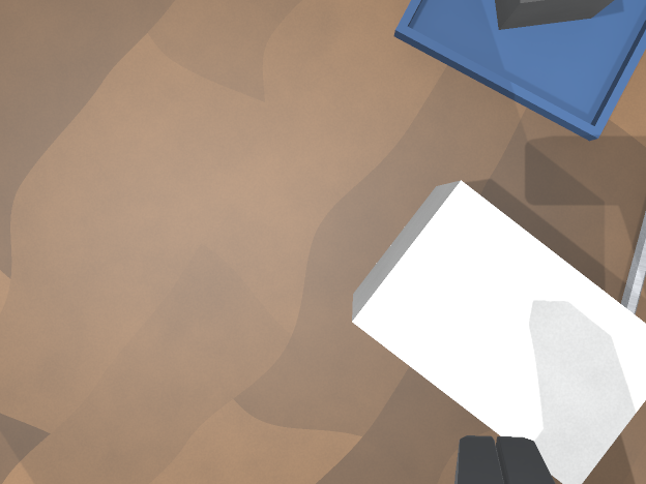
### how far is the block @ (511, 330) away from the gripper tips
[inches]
4.7

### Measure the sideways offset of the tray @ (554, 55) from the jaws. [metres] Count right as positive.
+0.054

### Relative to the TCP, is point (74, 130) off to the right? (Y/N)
N

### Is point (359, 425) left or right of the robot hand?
left

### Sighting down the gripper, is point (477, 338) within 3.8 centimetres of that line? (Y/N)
N

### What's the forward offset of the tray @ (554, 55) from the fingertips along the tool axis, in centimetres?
20.9

